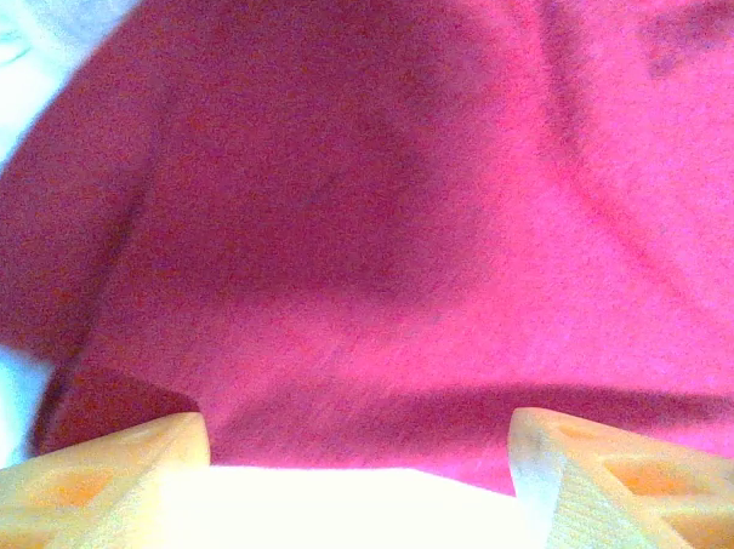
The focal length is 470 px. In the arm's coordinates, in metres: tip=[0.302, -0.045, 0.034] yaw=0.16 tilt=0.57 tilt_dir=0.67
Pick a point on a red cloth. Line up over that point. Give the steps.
Red cloth: at (354, 215)
Going straight down, the gripper lands at: (319, 395)
Gap right in the image ≈ 0.011 m
Gap up in the image ≈ 0.041 m
Image right, in the arm's axes = (cos(yaw), sin(yaw)) = (cos(0.16), sin(0.16)) = (0.987, 0.159)
Image up, in the arm's axes = (-sin(yaw), cos(yaw)) = (-0.159, 0.987)
Move = gap right · image right + gap up · image up = 0.011 · (0.987, 0.159) + 0.041 · (-0.159, 0.987) = (0.004, 0.042) m
New position = tip + move = (0.302, -0.045) + (0.004, 0.042) = (0.306, -0.003) m
Distance to move = √(0.004² + 0.042²) = 0.042 m
Lined up already (within 0.02 m)? 0.042 ≥ 0.02, so no
